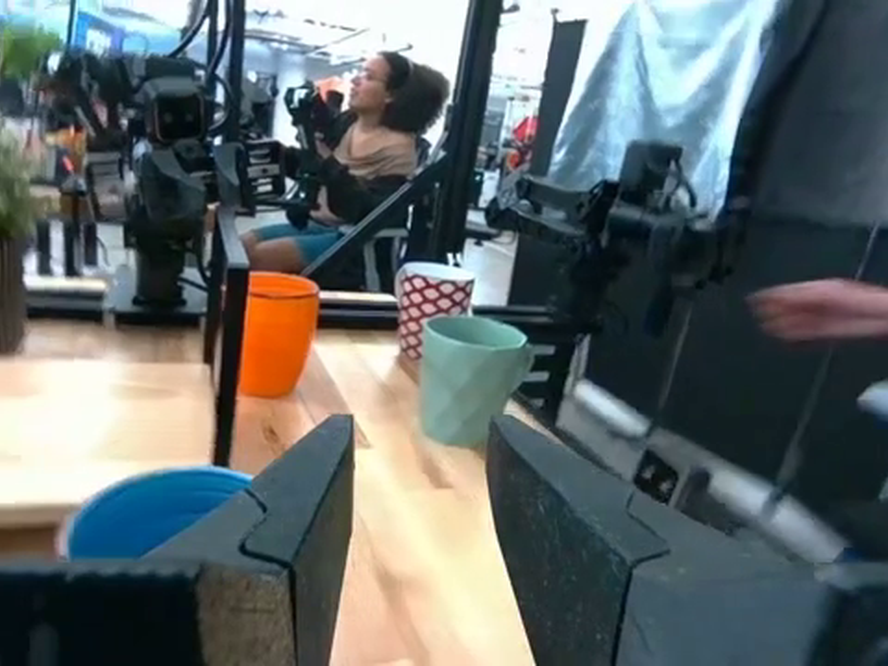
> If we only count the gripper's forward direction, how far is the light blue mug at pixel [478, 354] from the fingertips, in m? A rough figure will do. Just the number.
0.36
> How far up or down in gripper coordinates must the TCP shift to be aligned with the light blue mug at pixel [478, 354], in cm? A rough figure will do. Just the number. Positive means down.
12
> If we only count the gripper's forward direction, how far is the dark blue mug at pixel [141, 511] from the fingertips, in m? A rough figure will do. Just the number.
0.11
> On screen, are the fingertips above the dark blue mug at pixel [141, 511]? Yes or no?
Yes
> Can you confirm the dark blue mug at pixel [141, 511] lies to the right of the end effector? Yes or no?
No
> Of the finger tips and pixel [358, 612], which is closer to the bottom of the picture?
Pixel [358, 612]
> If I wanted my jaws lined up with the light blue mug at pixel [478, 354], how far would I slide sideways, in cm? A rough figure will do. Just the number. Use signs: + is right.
7
